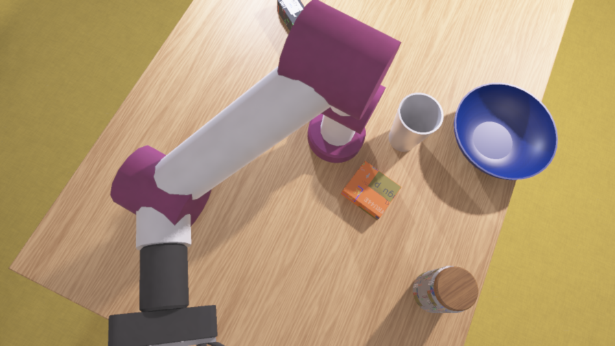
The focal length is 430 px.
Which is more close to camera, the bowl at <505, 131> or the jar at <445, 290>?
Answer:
The jar
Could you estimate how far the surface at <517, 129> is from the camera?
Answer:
Roughly 861 mm
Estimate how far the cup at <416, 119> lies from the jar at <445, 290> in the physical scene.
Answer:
Roughly 323 mm
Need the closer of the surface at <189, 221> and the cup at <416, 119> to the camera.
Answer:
The surface at <189, 221>
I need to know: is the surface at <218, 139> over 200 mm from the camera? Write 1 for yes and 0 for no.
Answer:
1
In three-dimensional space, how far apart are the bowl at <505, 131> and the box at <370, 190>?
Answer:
Roughly 314 mm
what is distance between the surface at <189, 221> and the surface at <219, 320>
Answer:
Roughly 268 mm
